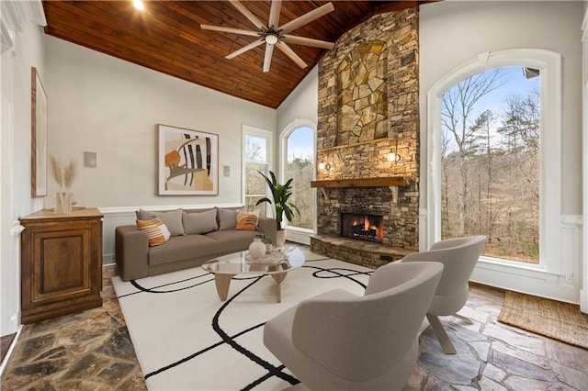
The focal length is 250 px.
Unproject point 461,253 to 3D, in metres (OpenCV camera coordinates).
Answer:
(1.28, 0.45, 1.90)

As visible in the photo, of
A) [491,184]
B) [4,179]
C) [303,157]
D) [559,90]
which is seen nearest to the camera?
[4,179]

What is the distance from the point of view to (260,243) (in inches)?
116

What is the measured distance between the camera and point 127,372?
1.69 meters

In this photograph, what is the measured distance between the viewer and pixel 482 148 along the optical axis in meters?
3.54

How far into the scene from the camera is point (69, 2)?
3324mm

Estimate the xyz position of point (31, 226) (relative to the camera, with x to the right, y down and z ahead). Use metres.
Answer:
(-2.39, 0.28, 2.27)

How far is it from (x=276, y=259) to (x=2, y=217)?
7.70 feet

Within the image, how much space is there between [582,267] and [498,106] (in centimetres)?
216

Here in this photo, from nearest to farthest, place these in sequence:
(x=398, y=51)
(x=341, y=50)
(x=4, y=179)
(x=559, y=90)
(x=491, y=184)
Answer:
(x=4, y=179)
(x=559, y=90)
(x=491, y=184)
(x=398, y=51)
(x=341, y=50)

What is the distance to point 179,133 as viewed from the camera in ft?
16.0

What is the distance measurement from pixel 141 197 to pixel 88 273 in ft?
7.08

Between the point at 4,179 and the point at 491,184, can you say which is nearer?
the point at 4,179

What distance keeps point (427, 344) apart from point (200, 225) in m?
3.75

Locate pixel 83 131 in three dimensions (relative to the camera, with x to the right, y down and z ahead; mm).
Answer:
(-3332, -1009, 3932)

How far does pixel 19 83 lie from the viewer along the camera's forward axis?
229 centimetres

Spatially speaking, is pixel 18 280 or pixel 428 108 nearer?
pixel 18 280

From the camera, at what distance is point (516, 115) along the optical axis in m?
3.26

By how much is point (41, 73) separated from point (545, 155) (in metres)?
6.49

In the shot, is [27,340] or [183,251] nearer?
[27,340]

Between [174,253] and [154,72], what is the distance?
338 cm

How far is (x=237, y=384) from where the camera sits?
5.21 ft

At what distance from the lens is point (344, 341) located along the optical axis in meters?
1.04
